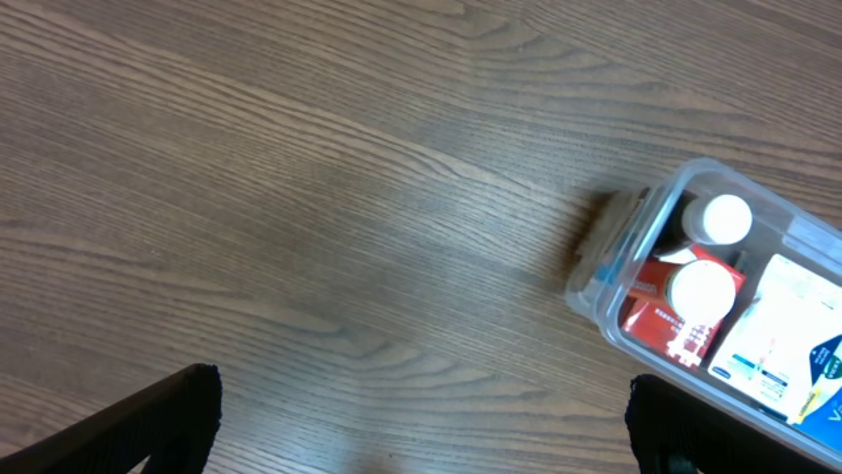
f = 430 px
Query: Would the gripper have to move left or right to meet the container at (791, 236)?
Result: right
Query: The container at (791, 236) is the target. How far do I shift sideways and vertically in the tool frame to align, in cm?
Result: 26.8cm right and 6.2cm down
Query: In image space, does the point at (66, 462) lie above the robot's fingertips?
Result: no
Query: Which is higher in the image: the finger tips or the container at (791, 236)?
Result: the container at (791, 236)
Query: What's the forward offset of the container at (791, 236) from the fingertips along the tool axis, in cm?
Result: 20.7cm
